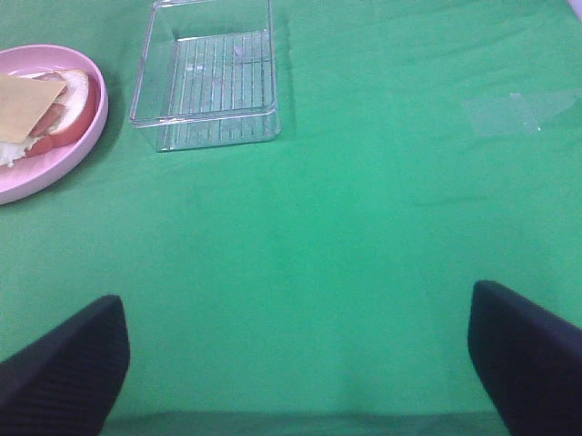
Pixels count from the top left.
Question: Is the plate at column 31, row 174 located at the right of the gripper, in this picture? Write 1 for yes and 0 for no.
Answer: 0

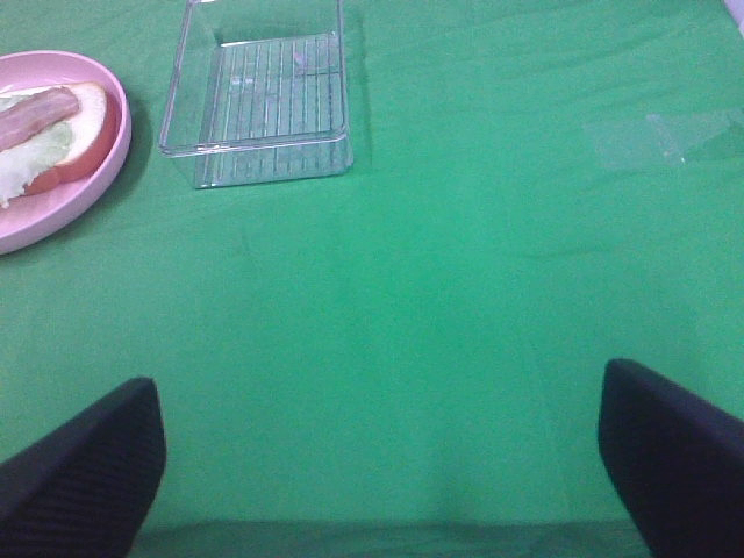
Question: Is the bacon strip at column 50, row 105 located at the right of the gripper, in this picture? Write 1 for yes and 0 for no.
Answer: 0

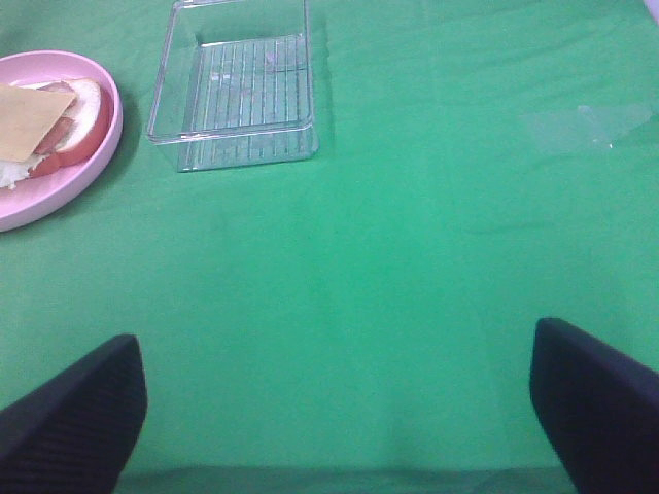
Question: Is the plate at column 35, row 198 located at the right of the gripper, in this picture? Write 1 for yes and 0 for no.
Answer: 0

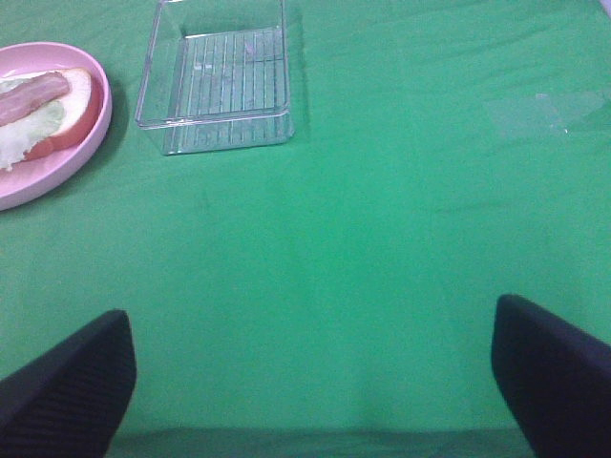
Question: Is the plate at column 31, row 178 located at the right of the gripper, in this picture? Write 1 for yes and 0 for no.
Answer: 0

